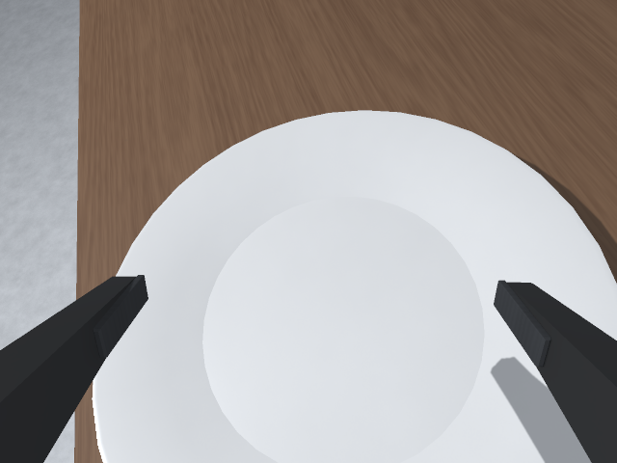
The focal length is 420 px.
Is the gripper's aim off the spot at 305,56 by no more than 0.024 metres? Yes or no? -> no
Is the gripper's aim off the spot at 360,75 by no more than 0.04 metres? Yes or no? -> no
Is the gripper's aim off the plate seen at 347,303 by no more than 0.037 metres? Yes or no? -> no
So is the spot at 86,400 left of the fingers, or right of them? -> left
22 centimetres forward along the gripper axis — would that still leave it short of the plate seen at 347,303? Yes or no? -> no
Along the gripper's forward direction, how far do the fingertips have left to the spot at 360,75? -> roughly 24.5 centimetres
